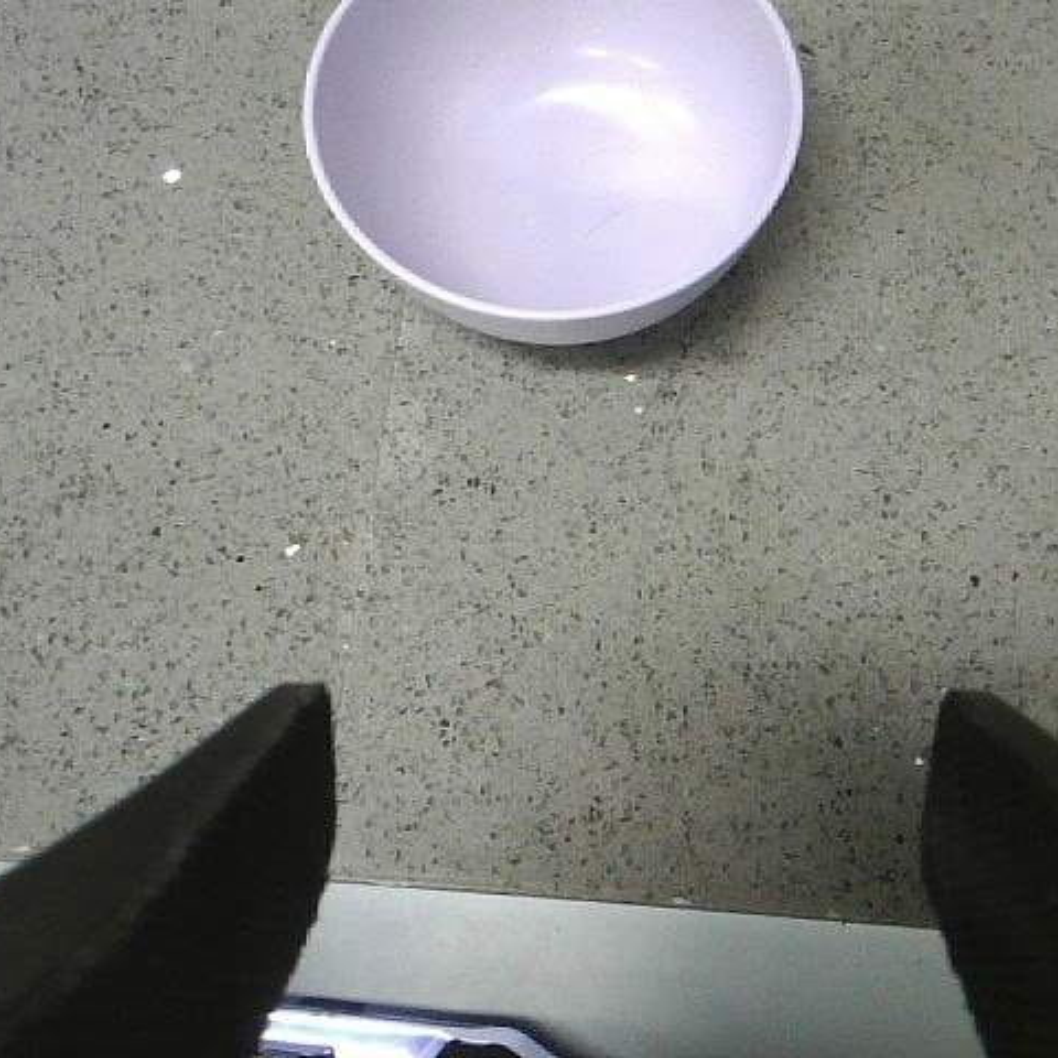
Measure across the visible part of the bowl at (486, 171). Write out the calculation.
Real size ≈ 12.3 cm
Endpoints: (314, 171), (790, 171)
Size in pixels = 790 − 314 = 476 px
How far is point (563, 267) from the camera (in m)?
0.331
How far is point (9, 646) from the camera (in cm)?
30.3
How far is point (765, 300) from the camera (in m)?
0.337
